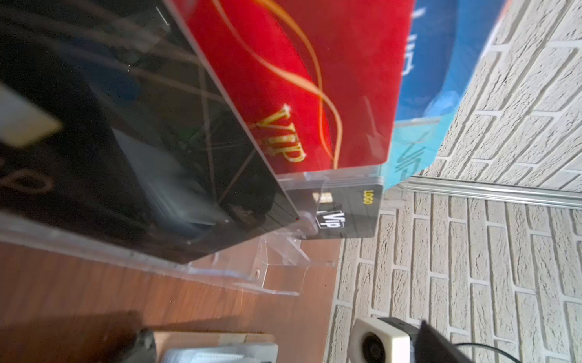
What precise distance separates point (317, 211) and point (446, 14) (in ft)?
0.31

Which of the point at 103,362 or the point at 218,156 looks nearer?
the point at 218,156

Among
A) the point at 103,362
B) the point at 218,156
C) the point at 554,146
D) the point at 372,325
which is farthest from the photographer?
the point at 554,146

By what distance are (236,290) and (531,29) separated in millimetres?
542

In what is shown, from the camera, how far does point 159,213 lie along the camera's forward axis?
0.07 m

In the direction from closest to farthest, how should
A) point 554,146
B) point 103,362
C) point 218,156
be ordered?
point 218,156 < point 103,362 < point 554,146

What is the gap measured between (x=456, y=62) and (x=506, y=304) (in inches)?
31.81

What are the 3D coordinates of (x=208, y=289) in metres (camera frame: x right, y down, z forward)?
(-0.043, 0.053, 0.135)

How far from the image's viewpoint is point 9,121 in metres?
0.04

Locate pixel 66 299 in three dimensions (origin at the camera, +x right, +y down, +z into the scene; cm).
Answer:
(-6.0, 3.0, 6.9)

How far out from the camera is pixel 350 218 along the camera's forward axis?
15.1 centimetres

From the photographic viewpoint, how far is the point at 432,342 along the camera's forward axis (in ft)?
0.27

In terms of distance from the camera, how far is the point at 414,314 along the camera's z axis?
683mm

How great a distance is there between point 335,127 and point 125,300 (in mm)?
88

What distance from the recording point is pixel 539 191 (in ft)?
2.38

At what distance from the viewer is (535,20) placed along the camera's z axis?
398 mm

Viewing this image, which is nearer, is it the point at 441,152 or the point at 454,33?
the point at 454,33

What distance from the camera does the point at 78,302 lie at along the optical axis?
7.2 cm

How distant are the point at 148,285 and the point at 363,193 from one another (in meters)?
0.09

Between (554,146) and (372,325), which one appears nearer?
(372,325)

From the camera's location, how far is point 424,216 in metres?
0.79

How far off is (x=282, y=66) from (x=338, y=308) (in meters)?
0.77

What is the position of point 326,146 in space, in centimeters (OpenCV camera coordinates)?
(1.2, -1.1, 9.3)
